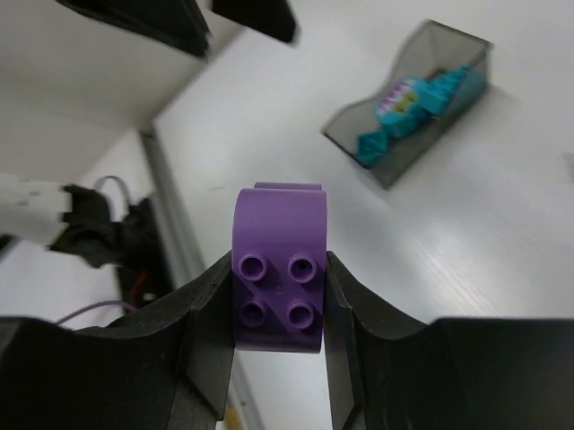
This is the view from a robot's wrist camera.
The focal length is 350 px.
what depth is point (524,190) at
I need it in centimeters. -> 31.8 cm
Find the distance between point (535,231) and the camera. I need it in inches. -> 11.9 in
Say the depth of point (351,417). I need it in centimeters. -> 7.3 cm
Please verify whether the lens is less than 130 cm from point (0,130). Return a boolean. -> true
